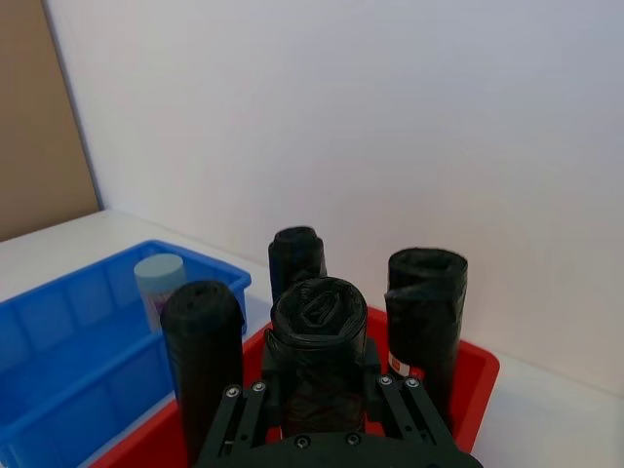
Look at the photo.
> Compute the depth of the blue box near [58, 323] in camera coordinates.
408 mm
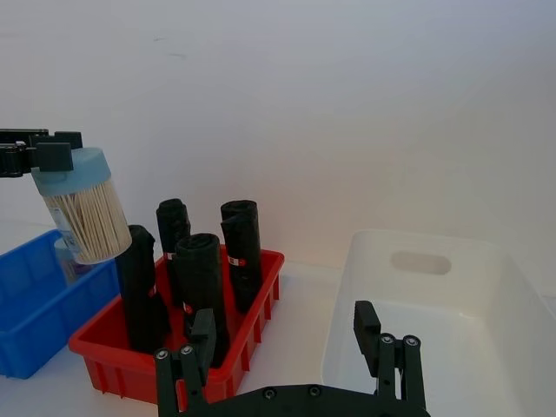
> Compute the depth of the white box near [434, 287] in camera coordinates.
478 mm
